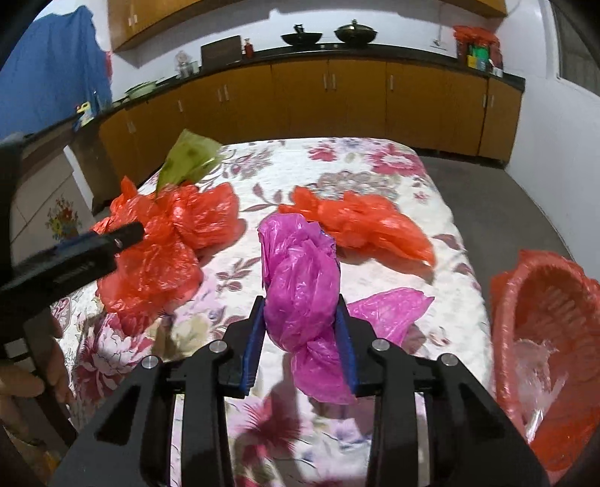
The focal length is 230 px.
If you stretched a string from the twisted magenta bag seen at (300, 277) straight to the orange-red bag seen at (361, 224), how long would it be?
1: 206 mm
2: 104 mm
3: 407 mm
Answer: 2
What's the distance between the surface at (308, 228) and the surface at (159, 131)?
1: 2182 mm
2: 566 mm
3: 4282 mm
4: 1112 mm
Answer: 1
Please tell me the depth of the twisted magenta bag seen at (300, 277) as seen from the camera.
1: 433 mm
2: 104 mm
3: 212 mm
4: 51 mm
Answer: 2
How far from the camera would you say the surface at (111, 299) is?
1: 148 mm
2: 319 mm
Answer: 1
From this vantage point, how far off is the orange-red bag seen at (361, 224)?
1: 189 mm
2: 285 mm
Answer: 1
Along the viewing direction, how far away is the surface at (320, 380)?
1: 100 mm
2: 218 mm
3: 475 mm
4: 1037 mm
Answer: 1
